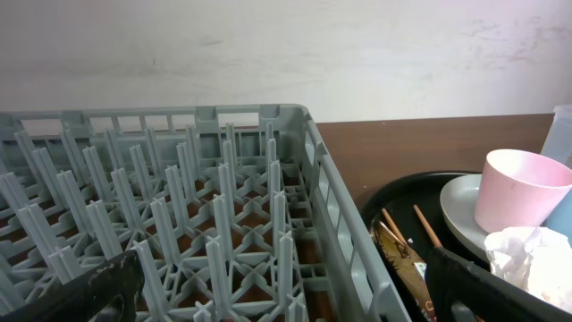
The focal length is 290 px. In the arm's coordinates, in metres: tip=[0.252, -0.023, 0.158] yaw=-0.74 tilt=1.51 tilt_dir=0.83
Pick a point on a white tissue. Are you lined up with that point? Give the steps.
White tissue: at (529, 250)
Spot straight below the gripper: below the image
Offset right in the image ≈ 0.216 m
Offset up in the image ≈ 0.117 m
Image right, in the arm's axes = (cos(yaw), sin(yaw)) = (cos(-0.74), sin(-0.74)) = (0.738, -0.674)
Image up, in the arm's axes = (-sin(yaw), cos(yaw)) = (0.674, 0.738)
Move = offset right × image right + offset up × image up = 0.216 × (0.738, -0.674) + 0.117 × (0.674, 0.738) = (0.238, -0.059) m
New position = tip + move = (0.252, -0.023) + (0.238, -0.059) = (0.490, -0.082) m
Distance to move = √(0.238² + (-0.059)²) = 0.245 m
Lined up (within 0.02 m)? 0.245 ≥ 0.02, so no
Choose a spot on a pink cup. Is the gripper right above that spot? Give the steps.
Pink cup: at (517, 188)
Spot straight below the gripper: below the image
Offset right in the image ≈ 0.229 m
Offset up in the image ≈ 0.171 m
Image right, in the arm's axes = (cos(yaw), sin(yaw)) = (cos(-0.74), sin(-0.74)) = (0.738, -0.674)
Image up, in the arm's axes = (-sin(yaw), cos(yaw)) = (0.674, 0.738)
Move = offset right × image right + offset up × image up = 0.229 × (0.738, -0.674) + 0.171 × (0.674, 0.738) = (0.284, -0.028) m
New position = tip + move = (0.252, -0.023) + (0.284, -0.028) = (0.536, -0.051) m
Distance to move = √(0.284² + (-0.028)²) = 0.285 m
Lined up (within 0.02 m)? 0.285 ≥ 0.02, so no
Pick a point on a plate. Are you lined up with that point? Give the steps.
Plate: at (459, 192)
Spot straight below the gripper: below the image
Offset right in the image ≈ 0.234 m
Offset up in the image ≈ 0.253 m
Image right, in the arm's axes = (cos(yaw), sin(yaw)) = (cos(-0.74), sin(-0.74)) = (0.738, -0.674)
Image up, in the arm's axes = (-sin(yaw), cos(yaw)) = (0.674, 0.738)
Move = offset right × image right + offset up × image up = 0.234 × (0.738, -0.674) + 0.253 × (0.674, 0.738) = (0.343, 0.029) m
New position = tip + move = (0.252, -0.023) + (0.343, 0.029) = (0.595, 0.006) m
Distance to move = √(0.343² + 0.029²) = 0.344 m
Lined up (within 0.02 m)? 0.344 ≥ 0.02, so no
